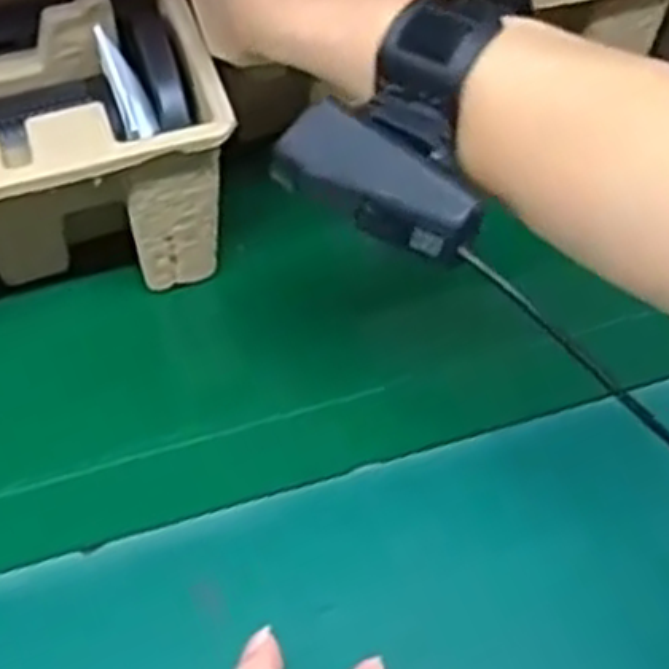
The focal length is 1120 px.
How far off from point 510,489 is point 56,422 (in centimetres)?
25.2

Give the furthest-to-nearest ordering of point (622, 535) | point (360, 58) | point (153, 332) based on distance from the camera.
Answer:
point (153, 332)
point (622, 535)
point (360, 58)

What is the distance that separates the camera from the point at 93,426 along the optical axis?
1.976ft

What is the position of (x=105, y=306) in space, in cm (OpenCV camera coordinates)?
(-11.2, -1.4, 54.8)

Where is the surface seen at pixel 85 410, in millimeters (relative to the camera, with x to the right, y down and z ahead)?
(-131, 39, 594)

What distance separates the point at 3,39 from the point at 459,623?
12.61 inches

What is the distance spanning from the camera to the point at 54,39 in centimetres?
48.4

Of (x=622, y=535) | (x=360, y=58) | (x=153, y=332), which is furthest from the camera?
(x=153, y=332)

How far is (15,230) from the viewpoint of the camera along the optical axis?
49.4 cm

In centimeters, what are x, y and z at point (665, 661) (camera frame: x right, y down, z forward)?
(12.6, 12.3, 45.0)

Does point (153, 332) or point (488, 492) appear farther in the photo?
point (153, 332)

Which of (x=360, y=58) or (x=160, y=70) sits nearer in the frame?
(x=360, y=58)

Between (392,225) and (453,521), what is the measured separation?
0.153 metres

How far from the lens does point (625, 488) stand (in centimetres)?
46.0

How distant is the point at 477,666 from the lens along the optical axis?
1.516 ft

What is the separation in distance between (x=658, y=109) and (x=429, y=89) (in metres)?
0.081

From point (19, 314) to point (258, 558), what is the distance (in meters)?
0.174

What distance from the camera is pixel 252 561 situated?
0.461 metres

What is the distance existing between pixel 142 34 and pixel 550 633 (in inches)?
11.79

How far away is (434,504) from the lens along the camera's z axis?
475 mm

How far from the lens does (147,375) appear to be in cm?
58.2

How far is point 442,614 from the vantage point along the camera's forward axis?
0.467 metres
